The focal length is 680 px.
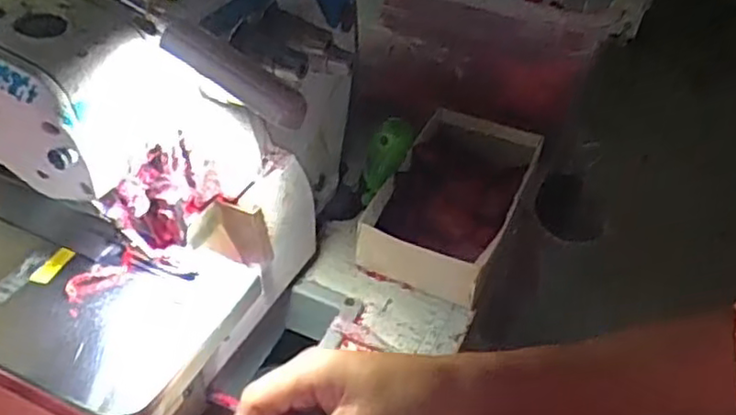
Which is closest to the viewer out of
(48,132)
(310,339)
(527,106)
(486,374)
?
(48,132)

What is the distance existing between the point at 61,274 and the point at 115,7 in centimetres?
14.9

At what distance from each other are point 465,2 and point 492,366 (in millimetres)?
325

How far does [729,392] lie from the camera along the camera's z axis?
349 mm

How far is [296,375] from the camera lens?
322 mm

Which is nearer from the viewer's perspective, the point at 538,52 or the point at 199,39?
the point at 199,39

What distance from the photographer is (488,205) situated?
1.834 ft

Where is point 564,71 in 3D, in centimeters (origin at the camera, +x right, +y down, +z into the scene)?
(16.6, -11.5, 57.3)

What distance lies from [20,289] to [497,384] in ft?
0.85

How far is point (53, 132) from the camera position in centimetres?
30.6

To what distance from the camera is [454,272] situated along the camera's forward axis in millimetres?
499

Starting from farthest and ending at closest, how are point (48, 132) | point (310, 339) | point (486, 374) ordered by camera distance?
point (310, 339)
point (486, 374)
point (48, 132)

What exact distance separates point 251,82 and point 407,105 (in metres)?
0.35

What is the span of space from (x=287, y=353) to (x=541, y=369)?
0.26m

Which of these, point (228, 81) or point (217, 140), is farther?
point (217, 140)

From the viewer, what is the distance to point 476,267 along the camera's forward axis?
1.598 ft

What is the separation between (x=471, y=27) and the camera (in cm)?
56.4

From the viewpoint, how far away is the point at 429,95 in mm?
643

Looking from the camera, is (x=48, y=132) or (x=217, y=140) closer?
(x=48, y=132)

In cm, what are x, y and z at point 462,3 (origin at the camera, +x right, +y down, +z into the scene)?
(7.7, -16.6, 55.3)

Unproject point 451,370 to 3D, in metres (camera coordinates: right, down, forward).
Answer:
(0.041, 0.080, 0.332)

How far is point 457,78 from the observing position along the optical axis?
24.38 inches

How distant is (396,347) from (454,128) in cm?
22.5
